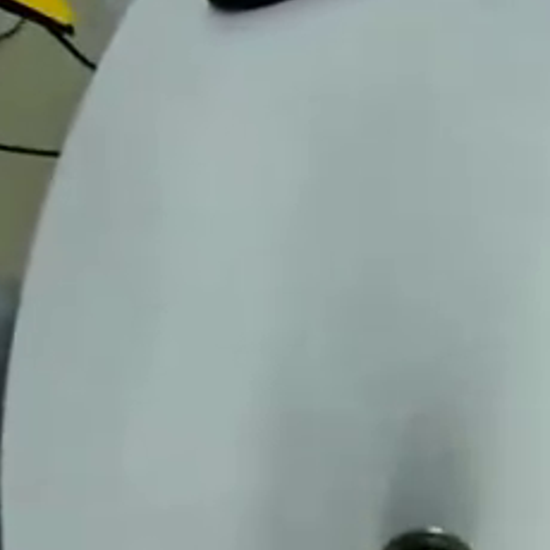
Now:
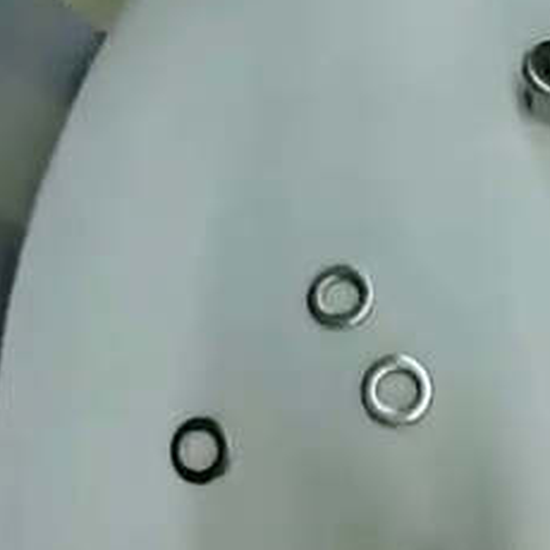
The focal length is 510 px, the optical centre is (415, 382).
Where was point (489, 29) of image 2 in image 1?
[375, 440]
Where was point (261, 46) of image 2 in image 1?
[152, 420]
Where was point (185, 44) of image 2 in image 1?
[86, 377]
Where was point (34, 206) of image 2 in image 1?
[1, 527]
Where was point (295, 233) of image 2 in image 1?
out of view
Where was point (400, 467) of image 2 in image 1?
out of view
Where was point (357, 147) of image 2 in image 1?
out of view
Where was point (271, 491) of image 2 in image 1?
out of view
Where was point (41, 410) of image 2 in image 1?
out of view
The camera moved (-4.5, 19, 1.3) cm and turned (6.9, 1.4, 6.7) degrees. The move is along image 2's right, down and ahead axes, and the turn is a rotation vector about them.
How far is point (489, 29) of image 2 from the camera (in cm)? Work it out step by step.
Same point in image 1: (375, 440)
Lens distortion: too large to triangulate
Depth ≈ 17.1 cm
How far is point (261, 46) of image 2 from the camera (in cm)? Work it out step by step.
Same point in image 1: (152, 420)
Lens distortion: too large to triangulate
Depth ≈ 17.1 cm
